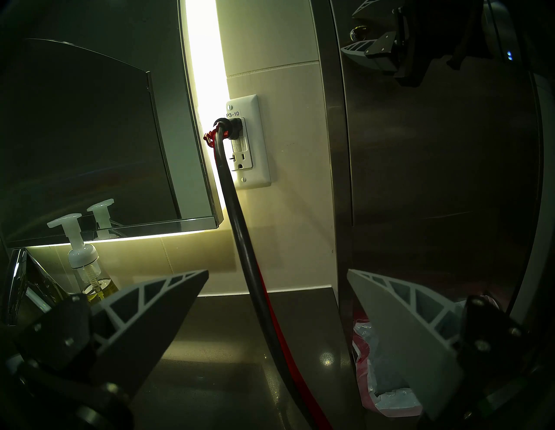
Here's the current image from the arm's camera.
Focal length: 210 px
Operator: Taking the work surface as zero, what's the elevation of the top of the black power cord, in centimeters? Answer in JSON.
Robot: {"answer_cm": 26.5}
